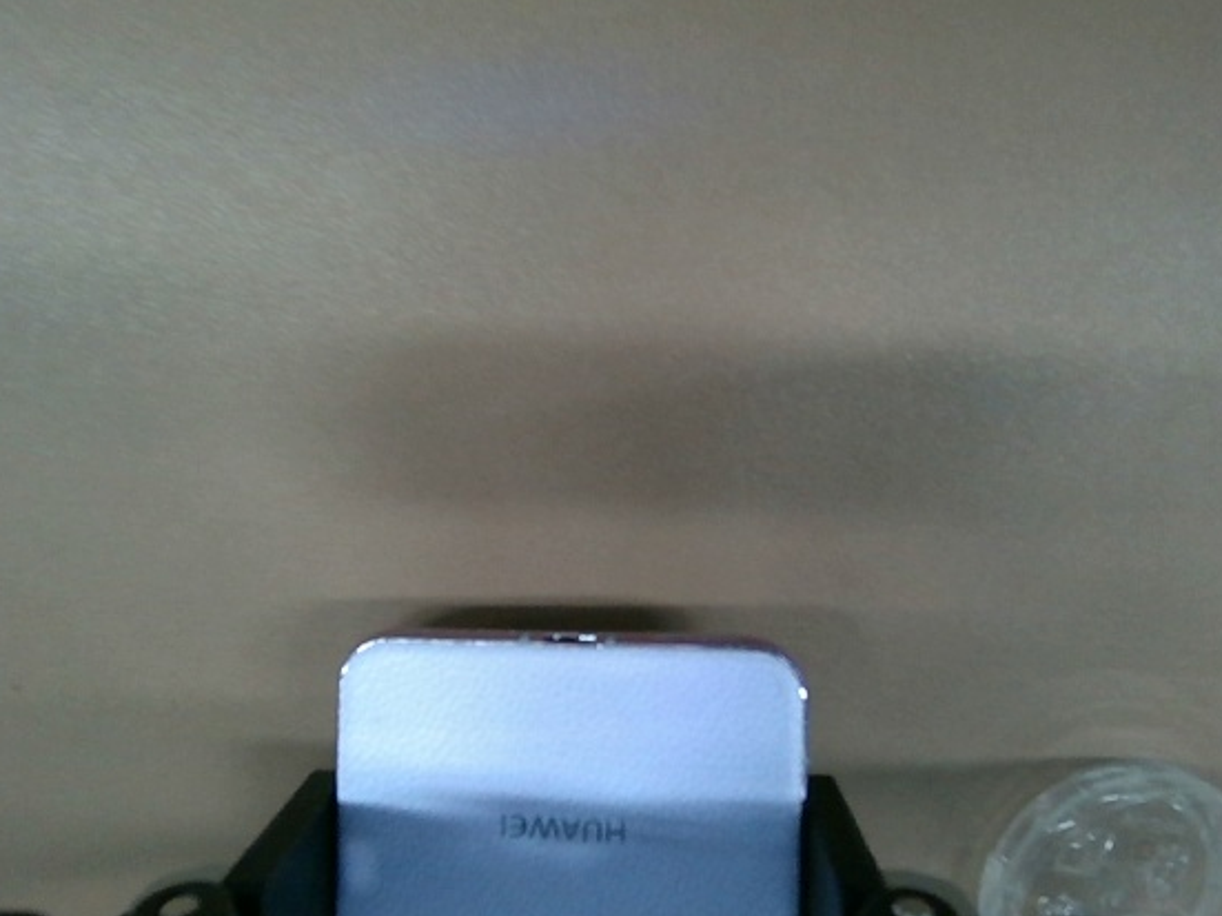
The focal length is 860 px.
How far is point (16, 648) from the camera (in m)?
0.15
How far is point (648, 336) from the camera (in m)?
0.15
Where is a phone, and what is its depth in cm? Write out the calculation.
Position in the image: (571, 806)
Edge pixels: (340, 827), (797, 827)
Apparent size = 797 - 340 = 457 px
Real size ≈ 7.1 cm
Depth = focal length · real size / apparent size = 860 · 7.1 / 457 = 13.4 cm
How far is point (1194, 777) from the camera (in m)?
0.19
